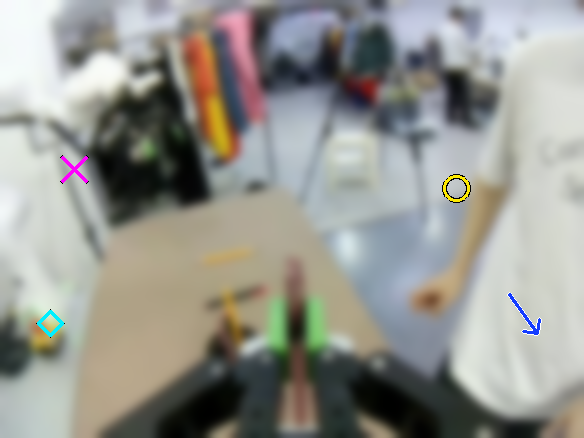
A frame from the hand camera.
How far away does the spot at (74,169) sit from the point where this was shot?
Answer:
It's 1.73 m away.
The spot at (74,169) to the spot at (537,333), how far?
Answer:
Approximately 2.24 m.
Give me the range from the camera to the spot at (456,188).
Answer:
I'd estimate 2.81 m.
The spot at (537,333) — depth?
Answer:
It's about 0.38 m away.
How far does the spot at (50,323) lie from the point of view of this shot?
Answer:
I'd say 0.76 m.
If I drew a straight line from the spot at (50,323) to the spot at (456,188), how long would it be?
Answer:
The distance is about 3.10 m.
